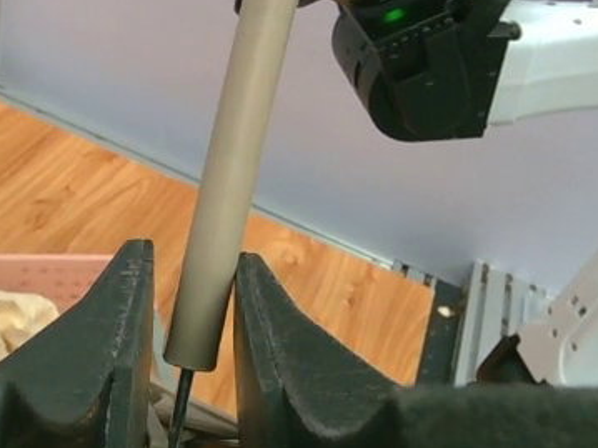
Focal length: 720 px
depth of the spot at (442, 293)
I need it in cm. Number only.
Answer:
89.1
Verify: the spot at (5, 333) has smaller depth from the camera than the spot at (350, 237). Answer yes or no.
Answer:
yes
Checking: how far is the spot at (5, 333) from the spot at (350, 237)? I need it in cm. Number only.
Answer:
55.6
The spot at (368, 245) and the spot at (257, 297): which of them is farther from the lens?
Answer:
spot at (368, 245)
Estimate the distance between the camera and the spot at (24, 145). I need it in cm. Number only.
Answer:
84.6
